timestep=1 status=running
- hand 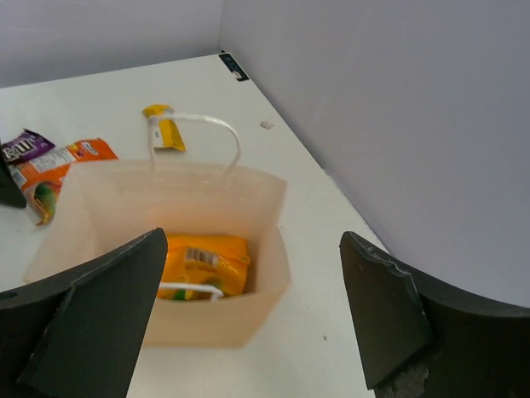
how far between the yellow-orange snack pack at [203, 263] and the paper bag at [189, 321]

7.8 centimeters

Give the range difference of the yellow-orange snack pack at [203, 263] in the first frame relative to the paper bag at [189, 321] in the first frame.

6.0 centimeters

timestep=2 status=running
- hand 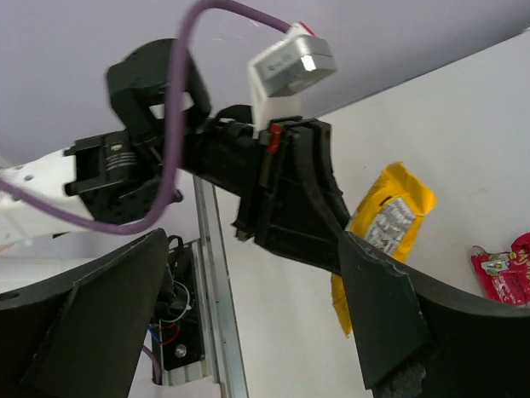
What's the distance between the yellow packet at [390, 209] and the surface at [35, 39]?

54.9 centimeters

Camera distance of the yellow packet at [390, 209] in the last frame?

21.2 centimeters

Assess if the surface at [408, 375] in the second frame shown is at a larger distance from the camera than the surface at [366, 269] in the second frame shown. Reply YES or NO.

NO

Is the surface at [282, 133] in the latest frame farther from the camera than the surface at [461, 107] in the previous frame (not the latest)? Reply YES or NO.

NO

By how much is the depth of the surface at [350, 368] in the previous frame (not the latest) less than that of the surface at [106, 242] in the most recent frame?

17.1 centimeters

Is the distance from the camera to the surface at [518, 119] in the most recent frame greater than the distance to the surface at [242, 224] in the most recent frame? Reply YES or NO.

YES

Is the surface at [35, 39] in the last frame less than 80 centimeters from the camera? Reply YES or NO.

YES

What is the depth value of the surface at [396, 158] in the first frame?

58.9 centimeters

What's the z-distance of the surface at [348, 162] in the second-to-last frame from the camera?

68.9 centimeters

